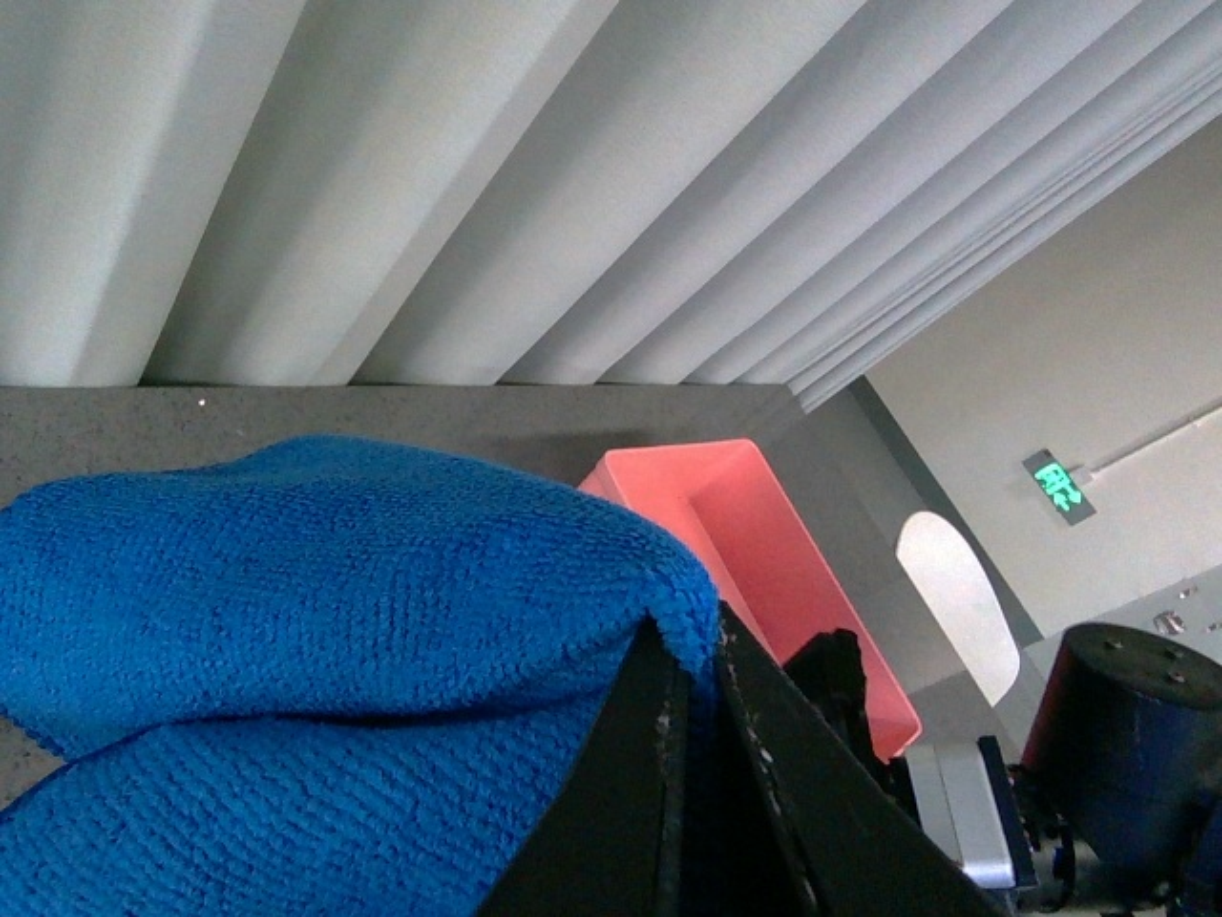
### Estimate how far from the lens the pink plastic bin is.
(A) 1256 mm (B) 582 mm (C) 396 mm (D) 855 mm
(D) 855 mm

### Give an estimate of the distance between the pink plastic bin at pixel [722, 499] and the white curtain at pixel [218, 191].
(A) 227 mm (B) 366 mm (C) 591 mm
(C) 591 mm

